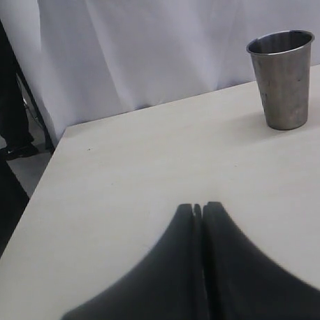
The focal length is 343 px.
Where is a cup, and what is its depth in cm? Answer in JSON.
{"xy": [283, 78], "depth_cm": 45.8}
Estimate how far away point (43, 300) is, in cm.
34.8
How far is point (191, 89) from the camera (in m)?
0.684
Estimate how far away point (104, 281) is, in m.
0.350
